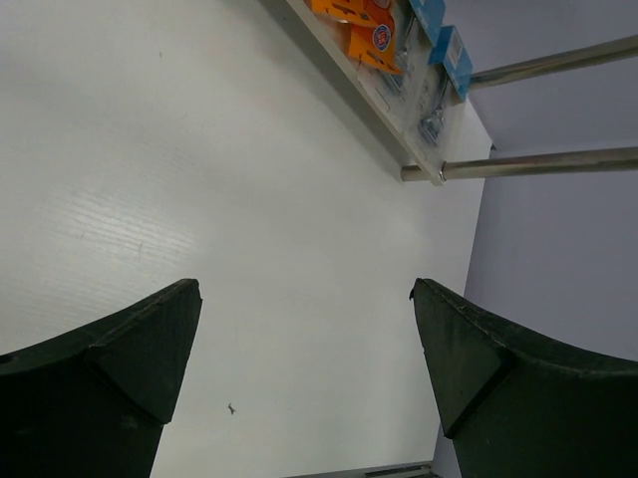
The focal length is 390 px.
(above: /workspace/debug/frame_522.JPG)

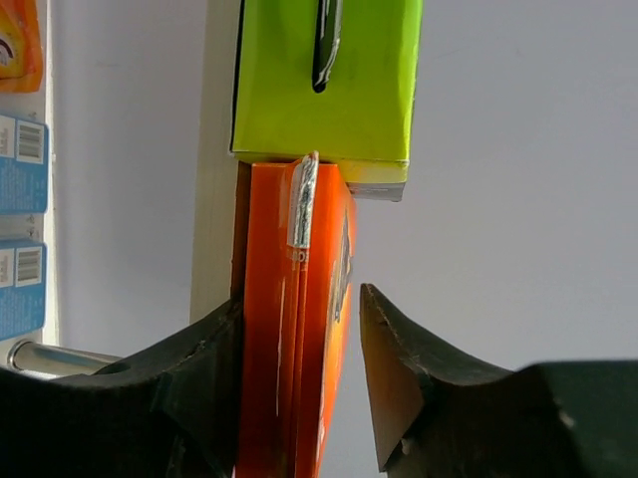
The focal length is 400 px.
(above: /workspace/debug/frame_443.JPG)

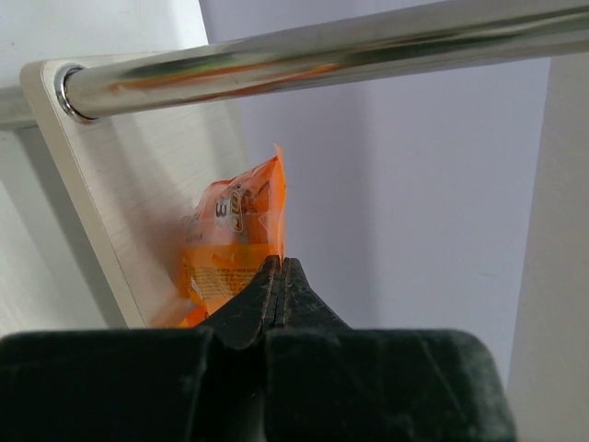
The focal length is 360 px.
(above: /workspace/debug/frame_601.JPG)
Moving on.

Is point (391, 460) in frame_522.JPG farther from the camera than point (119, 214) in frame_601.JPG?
yes
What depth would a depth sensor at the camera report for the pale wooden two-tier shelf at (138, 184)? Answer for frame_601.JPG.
23.8 centimeters
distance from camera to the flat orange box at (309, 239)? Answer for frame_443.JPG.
10.5 centimeters
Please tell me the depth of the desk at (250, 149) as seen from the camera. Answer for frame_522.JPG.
38.0 centimeters
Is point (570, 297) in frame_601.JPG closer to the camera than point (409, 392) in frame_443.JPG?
no
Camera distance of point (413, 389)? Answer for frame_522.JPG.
66.7 centimeters
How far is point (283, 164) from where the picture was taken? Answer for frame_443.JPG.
11.1 centimeters
